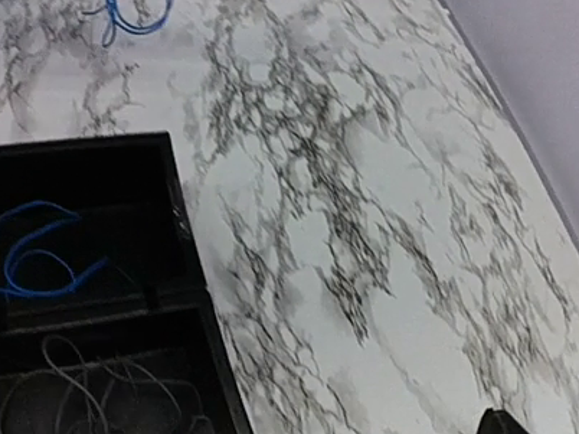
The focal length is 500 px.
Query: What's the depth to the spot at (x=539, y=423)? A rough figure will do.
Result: 0.39 m
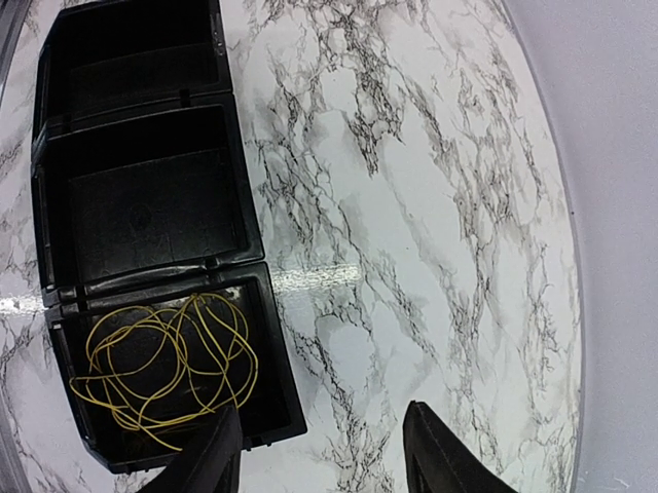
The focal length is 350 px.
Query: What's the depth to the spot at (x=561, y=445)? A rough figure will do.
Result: 0.38 m
